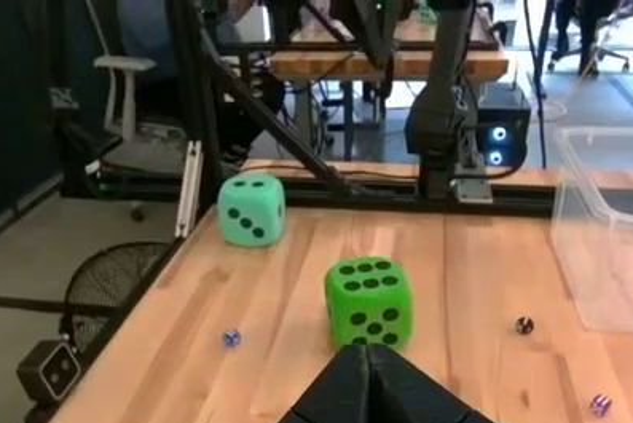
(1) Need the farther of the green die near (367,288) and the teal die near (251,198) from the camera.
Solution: teal die
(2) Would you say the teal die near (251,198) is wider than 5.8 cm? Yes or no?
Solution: Yes.
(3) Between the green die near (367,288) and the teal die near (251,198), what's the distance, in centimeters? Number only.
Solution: 25.5
